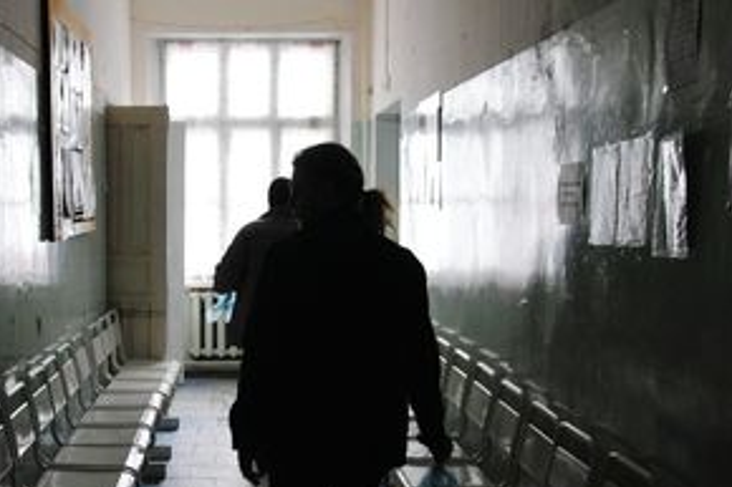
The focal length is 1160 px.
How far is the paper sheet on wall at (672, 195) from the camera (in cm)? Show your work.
Endpoints: (670, 134), (670, 257)
True span ≈ 29.0 cm
Span in the image = 257 - 134 = 123 px
Distance from the camera = focal length * true span / span in the image = 1160 * 29.0 / 123 = 273.5 cm
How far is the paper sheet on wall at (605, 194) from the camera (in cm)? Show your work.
Endpoints: (605, 143), (601, 246)
True span ≈ 28.9 cm
Span in the image = sqrt((605 - 601)^2 + (246 - 143)^2) = 103 px
Distance from the camera = focal length * true span / span in the image = 1160 * 28.9 / 103 = 325.5 cm
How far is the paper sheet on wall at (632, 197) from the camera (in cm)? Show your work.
Endpoints: (637, 136), (632, 247)
True span ≈ 28.9 cm
Span in the image = sqrt((637 - 632)^2 + (247 - 136)^2) = 111 px
Distance from the camera = focal length * true span / span in the image = 1160 * 28.9 / 111 = 302.0 cm
